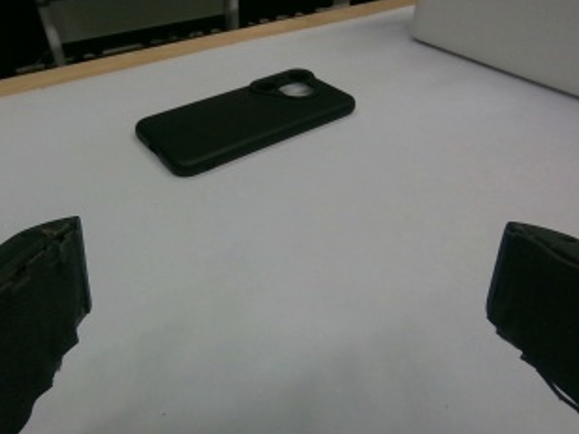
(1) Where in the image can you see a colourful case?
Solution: not visible
(2) Point to a flat black phone case.
Solution: column 247, row 119
(3) How much is the distance from the surface at column 542, row 136 to the surface at column 160, row 232?
Solution: around 28.8 cm
(4) Say which is more distant from the camera: the surface at column 384, row 295 or the surface at column 431, row 232.
Solution: the surface at column 431, row 232
